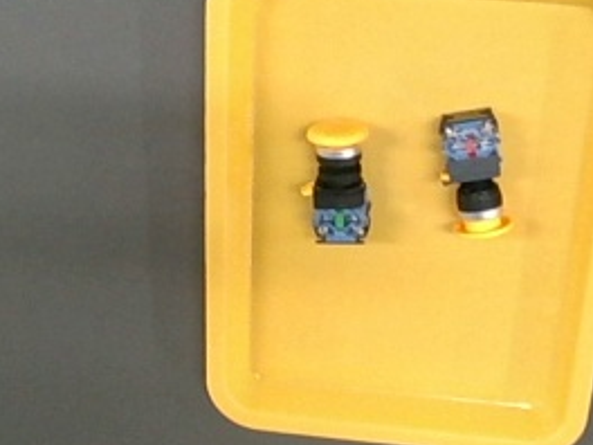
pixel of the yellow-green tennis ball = Yellow-green tennis ball not found
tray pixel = (407, 342)
